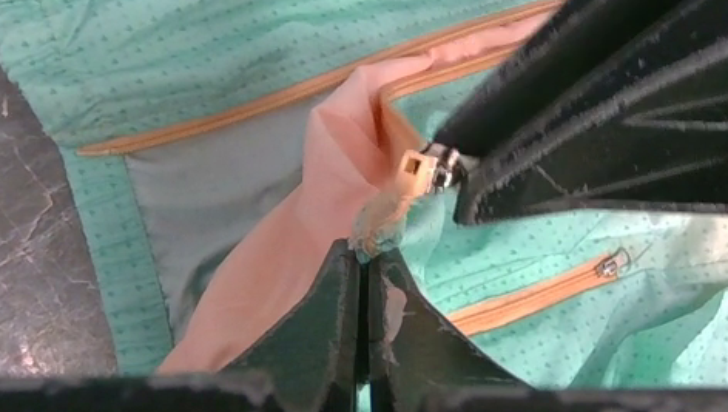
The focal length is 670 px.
Compare the slider @ (428, 170) with the pocket zip @ (545, 289): which one is closer to the camera? the slider
Checking: how far is the spot at (680, 190) from my camera right now? Roughly is fine. approx. 6 inches
the camera and the spot at (667, 76) more than 7 inches apart? no
Is the spot at (221, 105) or is the spot at (318, 360) the farther one from the camera? the spot at (221, 105)
how far away is the spot at (498, 88) from the camera in this shot
Roughly is fine. approx. 5 inches
